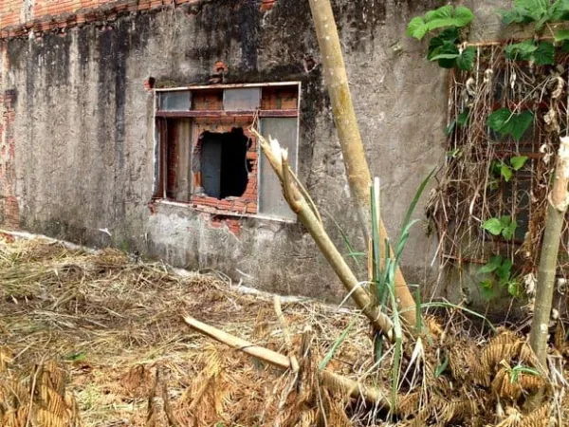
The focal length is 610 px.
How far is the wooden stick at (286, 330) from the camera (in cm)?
297.7
